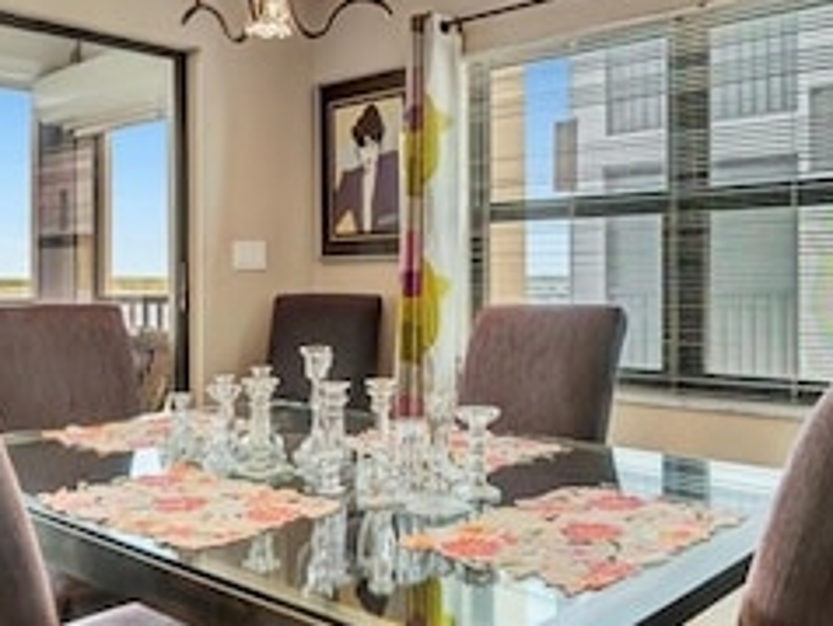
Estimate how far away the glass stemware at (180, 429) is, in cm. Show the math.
Edge pixels: (174, 390), (185, 466)
True span ≈ 17.2 cm
Span in pixels = sqrt((185 - 174)^2 + (466 - 390)^2) = 77 px
Focal length ≈ 940 px
Distance = focal length * true span / span in pixels = 940 * 17.2 / 77 = 210.0 cm
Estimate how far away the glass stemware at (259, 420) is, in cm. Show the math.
Edge pixels: (252, 367), (267, 478)
True span ≈ 24.0 cm
Span in pixels = sqrt((267 - 252)^2 + (478 - 367)^2) = 112 px
Distance = focal length * true span / span in pixels = 940 * 24.0 / 112 = 201.4 cm
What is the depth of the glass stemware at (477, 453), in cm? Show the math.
Edge pixels: (477, 404), (477, 502)
True span ≈ 18.1 cm
Span in pixels = 502 - 404 = 98 px
Distance = focal length * true span / span in pixels = 940 * 18.1 / 98 = 173.6 cm
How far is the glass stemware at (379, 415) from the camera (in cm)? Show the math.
Edge pixels: (379, 376), (379, 449)
True span ≈ 15.1 cm
Span in pixels = 449 - 376 = 73 px
Distance = focal length * true span / span in pixels = 940 * 15.1 / 73 = 194.4 cm
